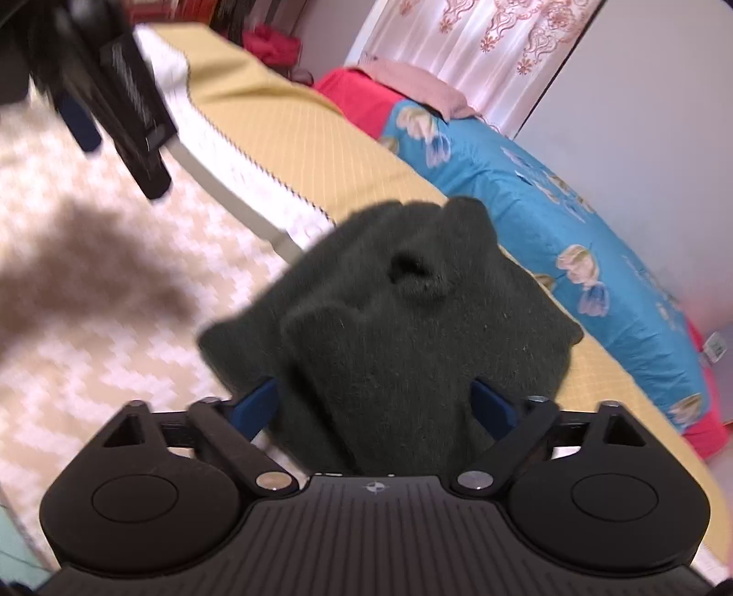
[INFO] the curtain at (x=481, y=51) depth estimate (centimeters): 122
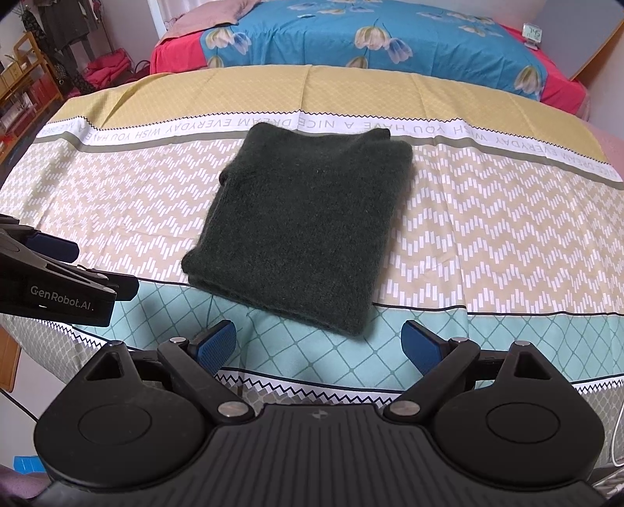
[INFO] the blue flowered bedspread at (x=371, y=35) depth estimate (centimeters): 77
